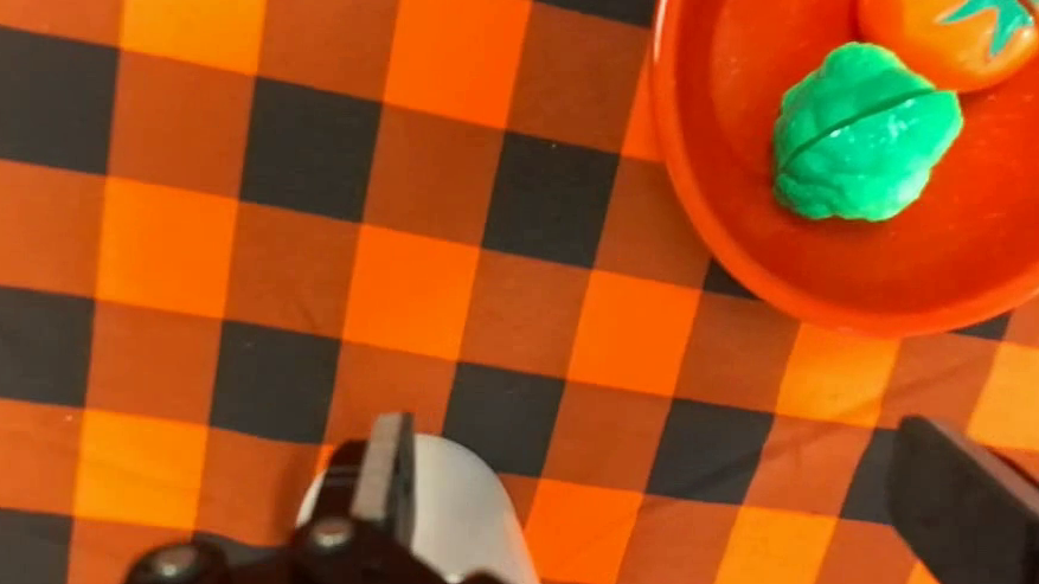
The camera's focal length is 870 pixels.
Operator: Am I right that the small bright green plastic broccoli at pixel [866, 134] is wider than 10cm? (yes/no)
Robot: no
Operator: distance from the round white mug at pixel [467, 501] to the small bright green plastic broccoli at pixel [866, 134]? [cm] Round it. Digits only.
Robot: 16
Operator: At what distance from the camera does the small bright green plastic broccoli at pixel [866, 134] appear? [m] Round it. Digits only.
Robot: 0.25
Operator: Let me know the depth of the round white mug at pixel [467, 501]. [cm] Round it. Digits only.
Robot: 28
